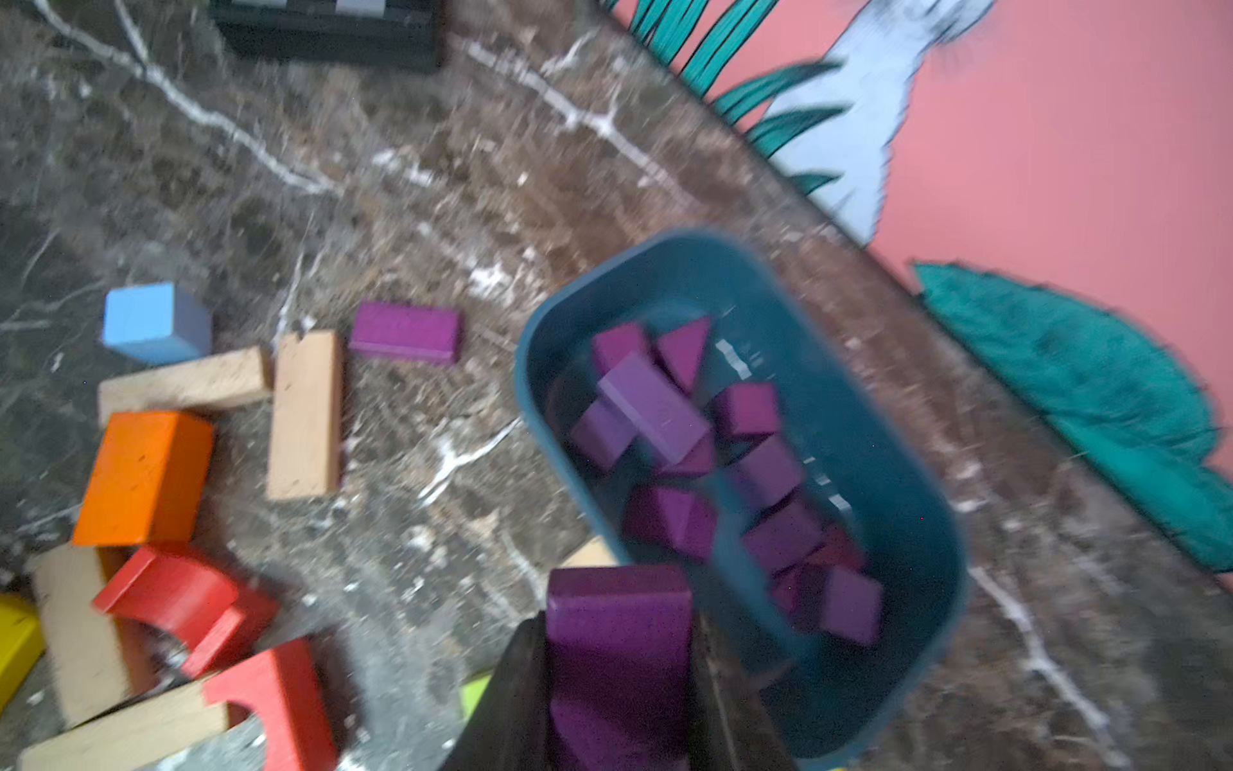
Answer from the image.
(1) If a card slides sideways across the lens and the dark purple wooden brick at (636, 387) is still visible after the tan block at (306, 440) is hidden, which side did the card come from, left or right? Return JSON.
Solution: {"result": "left"}
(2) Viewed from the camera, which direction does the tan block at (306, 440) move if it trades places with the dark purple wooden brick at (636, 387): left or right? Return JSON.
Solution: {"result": "right"}
